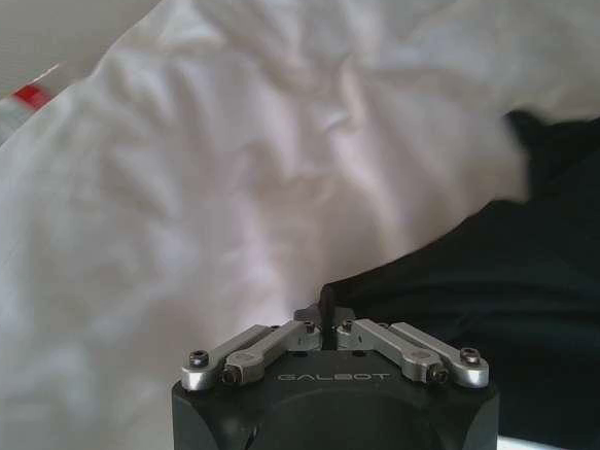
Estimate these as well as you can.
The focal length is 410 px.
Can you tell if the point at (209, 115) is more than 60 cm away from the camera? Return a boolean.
false
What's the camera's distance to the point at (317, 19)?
44.1 cm
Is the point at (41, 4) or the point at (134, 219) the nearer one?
the point at (134, 219)
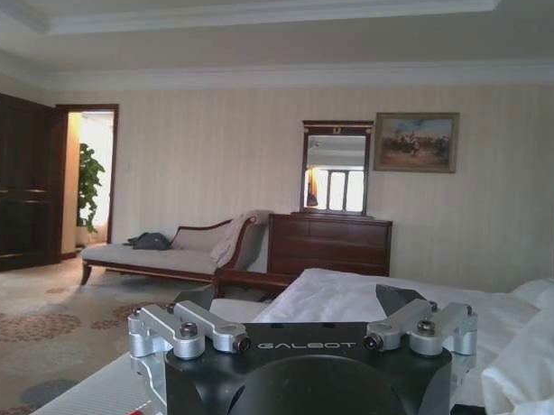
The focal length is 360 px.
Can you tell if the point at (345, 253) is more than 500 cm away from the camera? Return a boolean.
false
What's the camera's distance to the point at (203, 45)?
337.6 cm
